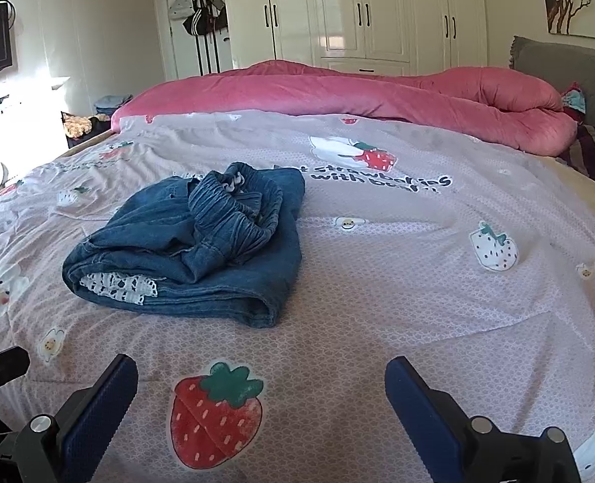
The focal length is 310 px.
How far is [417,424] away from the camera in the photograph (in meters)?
0.077

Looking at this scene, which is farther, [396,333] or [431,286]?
[431,286]

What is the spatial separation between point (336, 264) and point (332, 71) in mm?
1566

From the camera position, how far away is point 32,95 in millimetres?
1084

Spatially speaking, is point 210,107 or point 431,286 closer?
point 431,286

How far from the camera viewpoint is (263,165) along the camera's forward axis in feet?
1.516

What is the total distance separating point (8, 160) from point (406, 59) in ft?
9.715

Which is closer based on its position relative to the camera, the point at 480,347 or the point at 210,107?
the point at 480,347

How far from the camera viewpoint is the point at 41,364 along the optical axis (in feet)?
0.542

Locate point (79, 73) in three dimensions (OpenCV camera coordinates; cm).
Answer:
(-163.7, -140.1, 171.3)

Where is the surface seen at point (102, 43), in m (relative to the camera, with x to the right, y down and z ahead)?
(-1.592, -1.801, 1.871)

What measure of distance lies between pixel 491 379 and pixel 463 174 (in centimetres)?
34.9

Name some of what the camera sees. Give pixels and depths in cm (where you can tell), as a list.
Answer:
- grey headboard (591, 77)
- rolled pink quilt (364, 94): 72.8 cm

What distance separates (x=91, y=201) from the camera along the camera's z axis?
398 mm

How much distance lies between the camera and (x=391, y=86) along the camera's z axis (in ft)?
2.406

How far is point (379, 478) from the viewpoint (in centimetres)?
12.1

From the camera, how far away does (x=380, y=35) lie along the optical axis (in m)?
2.183

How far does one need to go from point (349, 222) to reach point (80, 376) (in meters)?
0.269
